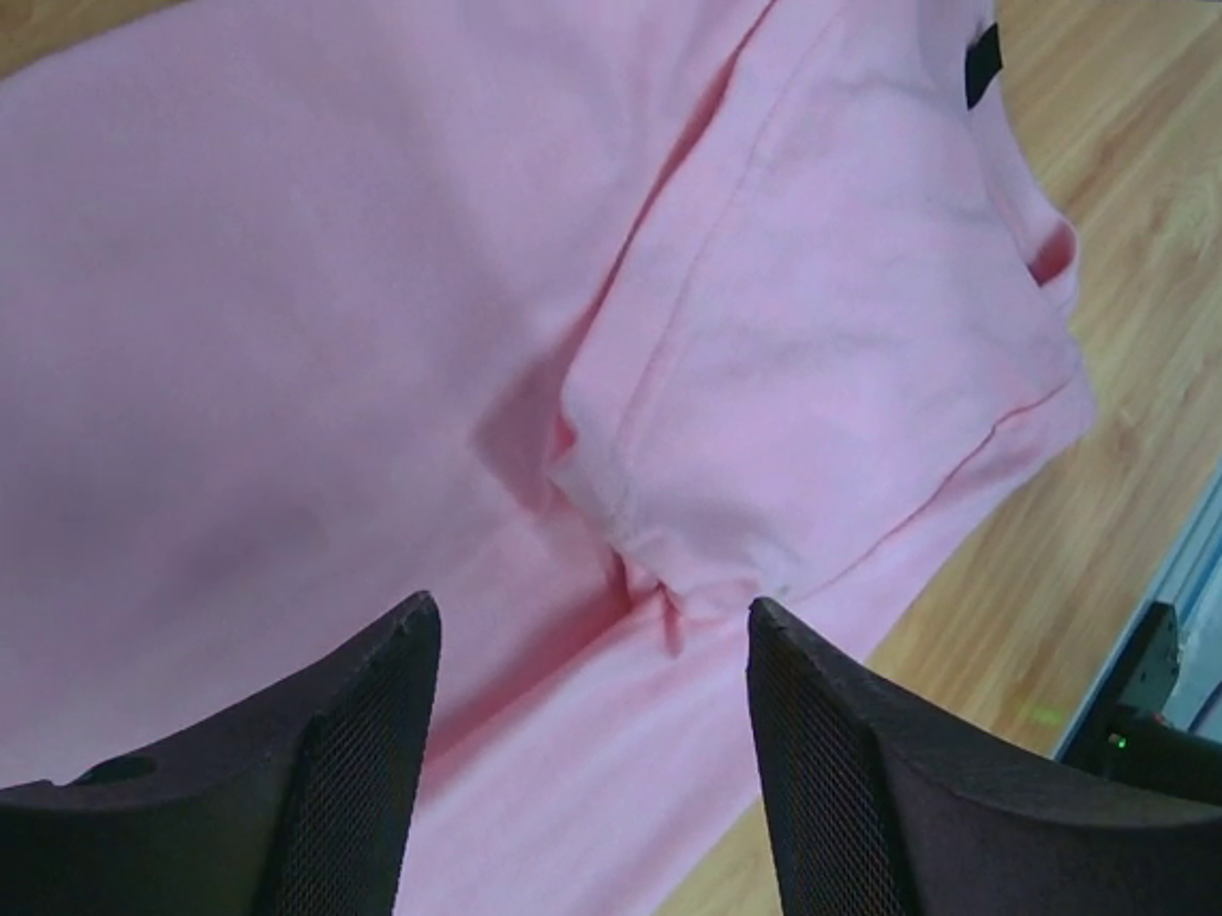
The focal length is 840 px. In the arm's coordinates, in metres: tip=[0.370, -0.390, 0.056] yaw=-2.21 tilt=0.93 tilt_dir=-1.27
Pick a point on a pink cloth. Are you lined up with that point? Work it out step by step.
Pink cloth: at (598, 319)
Spot straight below the gripper: (473, 583)
Gap right in the image ≈ 0.031 m
Gap up in the image ≈ 0.057 m
Image right, in the arm's axes = (cos(yaw), sin(yaw)) = (cos(-2.21), sin(-2.21)) = (-0.597, -0.803)
Image up, in the arm's axes = (-sin(yaw), cos(yaw)) = (0.803, -0.597)
Move = gap right × image right + gap up × image up = 0.031 × (-0.597, -0.803) + 0.057 × (0.803, -0.597) = (0.027, -0.059) m
Target = tip + move = (0.370, -0.390) + (0.027, -0.059) = (0.397, -0.449) m
Distance to move = √(0.027² + (-0.059)²) = 0.065 m
Lined up (within 0.02 m)? 0.065 ≥ 0.02, so no
